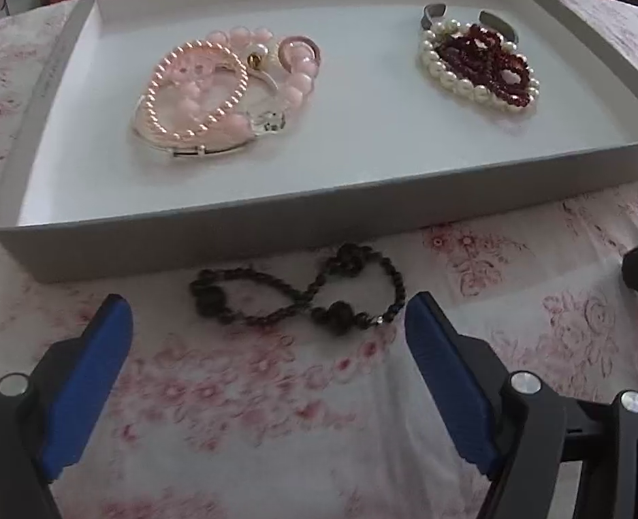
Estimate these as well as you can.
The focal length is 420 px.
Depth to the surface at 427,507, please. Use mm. Maybe 106 millimetres.
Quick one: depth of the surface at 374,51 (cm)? Approximately 21.5 centimetres.
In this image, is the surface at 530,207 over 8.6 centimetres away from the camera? yes
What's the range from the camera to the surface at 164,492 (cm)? About 10.3 centimetres from the camera.
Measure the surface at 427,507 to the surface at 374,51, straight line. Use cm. About 21.9 centimetres, straight-line.
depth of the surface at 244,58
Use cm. Estimated at 19.2 centimetres.
